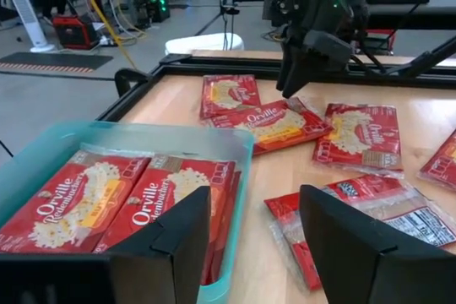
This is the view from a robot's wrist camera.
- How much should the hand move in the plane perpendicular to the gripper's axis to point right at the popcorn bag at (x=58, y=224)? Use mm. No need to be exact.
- 181 mm left; 101 mm down
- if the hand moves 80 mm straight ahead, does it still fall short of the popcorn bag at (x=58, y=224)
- yes
